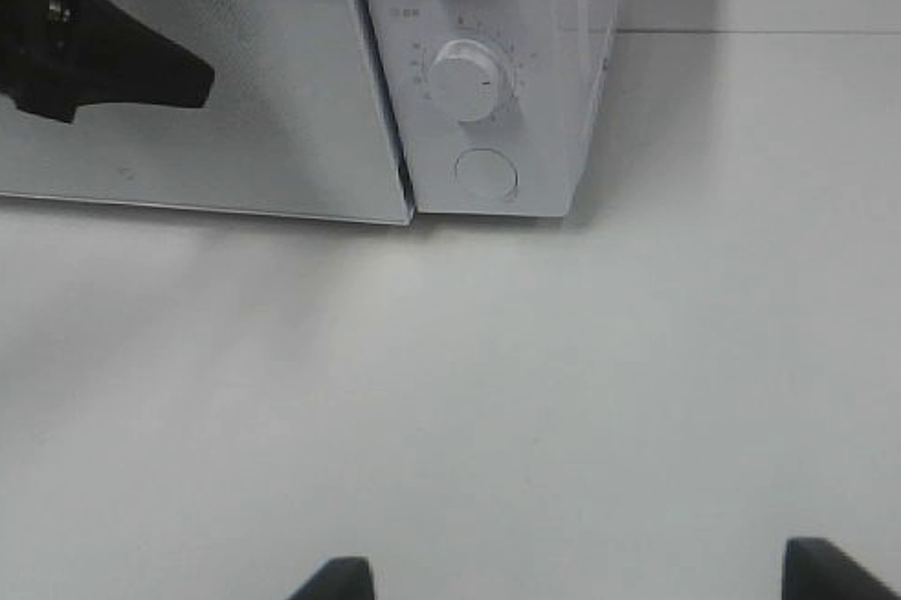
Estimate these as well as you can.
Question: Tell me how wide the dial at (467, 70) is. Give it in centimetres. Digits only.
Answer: 3.9

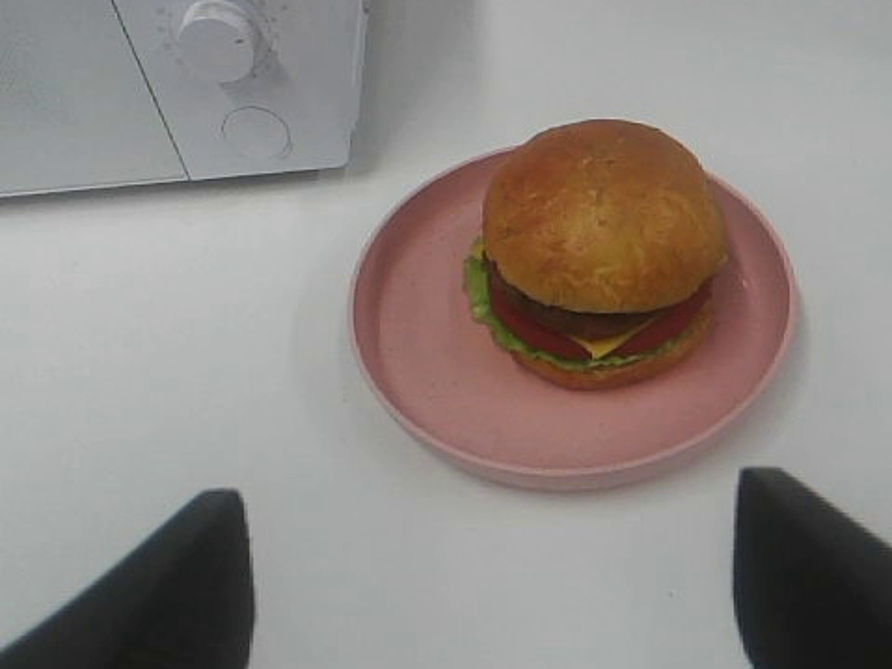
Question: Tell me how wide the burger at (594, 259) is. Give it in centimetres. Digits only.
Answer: 10.0

